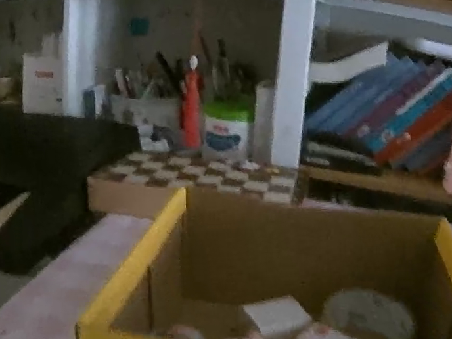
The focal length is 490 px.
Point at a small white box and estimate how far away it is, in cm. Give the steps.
Pixel: (277, 319)
Endpoints: (253, 323), (307, 312)
Size in the image = sqrt((307 - 253)^2 + (323 - 312)^2) = 55 px
Real size: about 4.8 cm
Depth = focal length * real size / size in the image = 490 * 4.8 / 55 = 42.8 cm
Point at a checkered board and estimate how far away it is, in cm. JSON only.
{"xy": [142, 168], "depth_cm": 65.9}
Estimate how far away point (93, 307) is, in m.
0.251
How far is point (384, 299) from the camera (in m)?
0.431
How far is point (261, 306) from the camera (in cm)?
42.4
